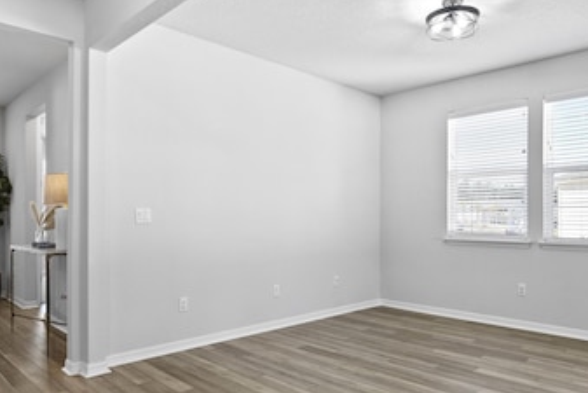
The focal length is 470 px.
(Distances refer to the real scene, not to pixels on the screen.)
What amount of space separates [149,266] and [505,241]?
3533mm

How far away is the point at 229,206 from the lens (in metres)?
4.41

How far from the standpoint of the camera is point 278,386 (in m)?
3.13

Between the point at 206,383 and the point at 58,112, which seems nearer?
the point at 206,383

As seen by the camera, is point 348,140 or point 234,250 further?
point 348,140

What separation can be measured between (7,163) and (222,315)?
13.9 feet

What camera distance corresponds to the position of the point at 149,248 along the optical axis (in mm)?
3834

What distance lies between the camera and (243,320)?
4.48m

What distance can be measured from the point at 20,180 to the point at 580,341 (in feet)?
21.5

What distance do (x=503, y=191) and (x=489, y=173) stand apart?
0.24 m

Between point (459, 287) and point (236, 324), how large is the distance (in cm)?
253

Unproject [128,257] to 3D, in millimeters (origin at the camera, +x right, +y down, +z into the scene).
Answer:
(-1309, 488, 3703)

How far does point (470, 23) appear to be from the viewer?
3437mm

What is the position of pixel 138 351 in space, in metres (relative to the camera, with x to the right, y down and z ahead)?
(-1.23, 1.24, 3.70)

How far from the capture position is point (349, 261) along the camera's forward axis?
5.62 meters

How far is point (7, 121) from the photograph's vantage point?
6.57 m

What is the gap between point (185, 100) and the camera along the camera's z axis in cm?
412

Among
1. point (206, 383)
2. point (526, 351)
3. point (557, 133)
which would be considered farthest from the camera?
point (557, 133)

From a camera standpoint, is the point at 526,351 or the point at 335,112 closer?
the point at 526,351

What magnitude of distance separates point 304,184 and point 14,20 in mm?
2960

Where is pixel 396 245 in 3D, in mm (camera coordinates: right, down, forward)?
(1270, 615, 5843)

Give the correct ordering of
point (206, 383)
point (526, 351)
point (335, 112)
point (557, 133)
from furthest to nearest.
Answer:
point (335, 112) → point (557, 133) → point (526, 351) → point (206, 383)

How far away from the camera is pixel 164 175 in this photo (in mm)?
3957
